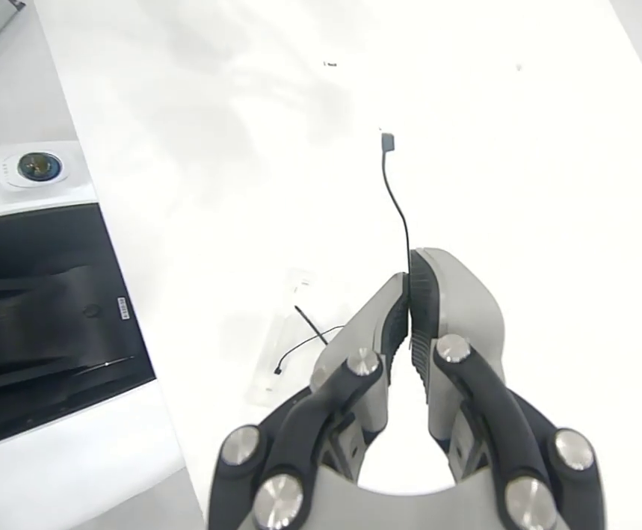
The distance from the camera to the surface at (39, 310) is 62 centimetres.
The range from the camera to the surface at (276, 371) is 28 centimetres.
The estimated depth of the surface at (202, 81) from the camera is 33 centimetres.
